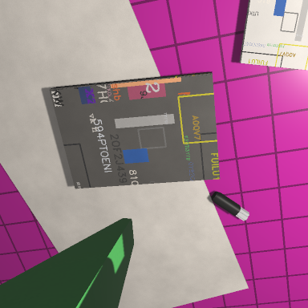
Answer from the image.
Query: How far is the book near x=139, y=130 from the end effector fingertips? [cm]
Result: 25.6 centimetres
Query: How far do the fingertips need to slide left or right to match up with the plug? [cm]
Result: right by 2.7 centimetres
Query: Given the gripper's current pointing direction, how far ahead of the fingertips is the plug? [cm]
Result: 24.8 centimetres
